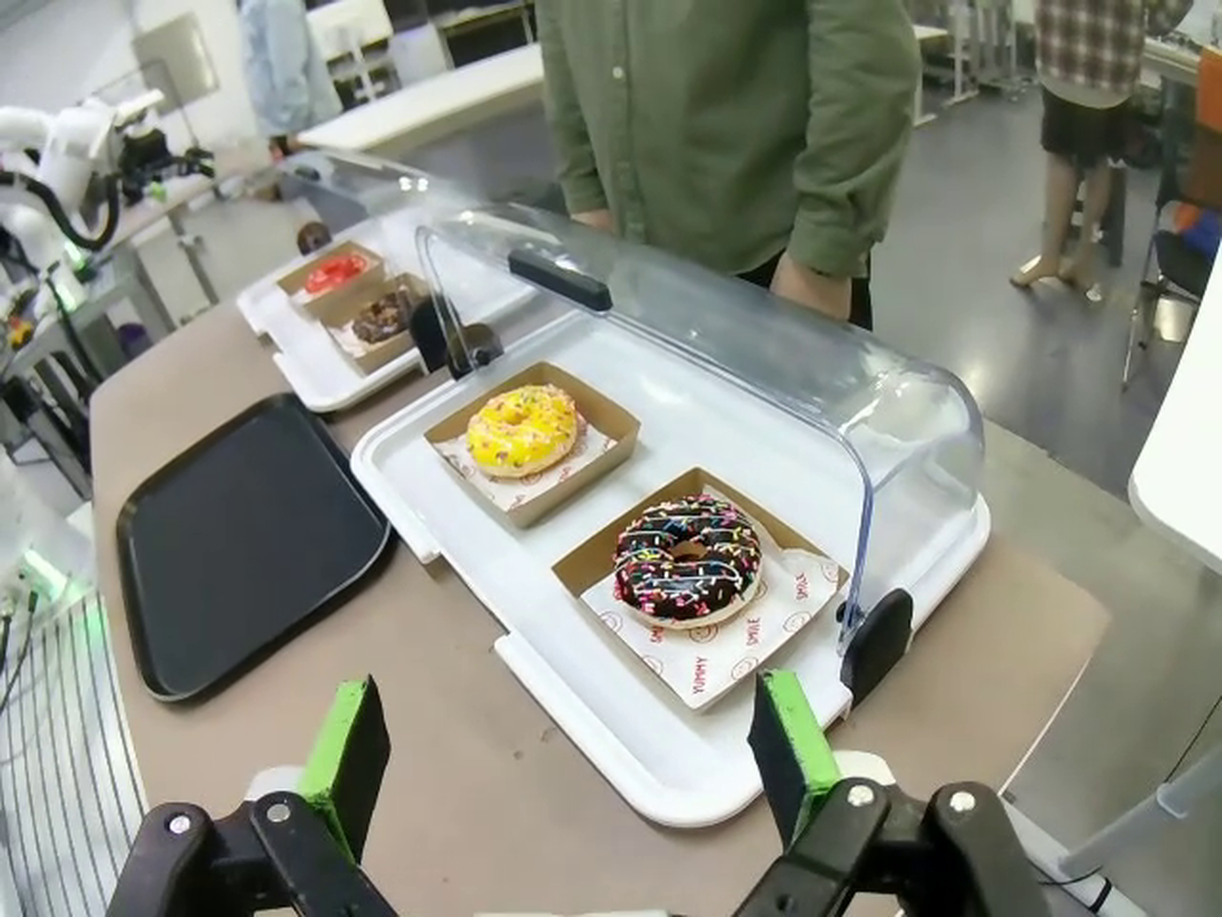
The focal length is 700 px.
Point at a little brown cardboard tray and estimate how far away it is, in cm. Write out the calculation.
Pixel: (604, 447)
Edges: (467, 485), (602, 394)
Apparent size = √((602 - 467)² + (485 - 394)²) = 163 px
Physical size ≈ 12.8 cm
Distance from the camera = focal length × physical size / apparent size = 700 × 12.8 / 163 = 55.0 cm
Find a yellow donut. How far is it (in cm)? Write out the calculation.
Pixel: (524, 430)
Edges: (470, 451), (575, 412)
Apparent size = √((575 - 470)² + (451 - 412)²) = 112 px
Physical size ≈ 8.6 cm
Distance from the camera = focal length × physical size / apparent size = 700 × 8.6 / 112 = 53.8 cm
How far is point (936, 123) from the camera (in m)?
2.94
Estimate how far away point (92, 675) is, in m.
0.62
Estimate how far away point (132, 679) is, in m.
0.47
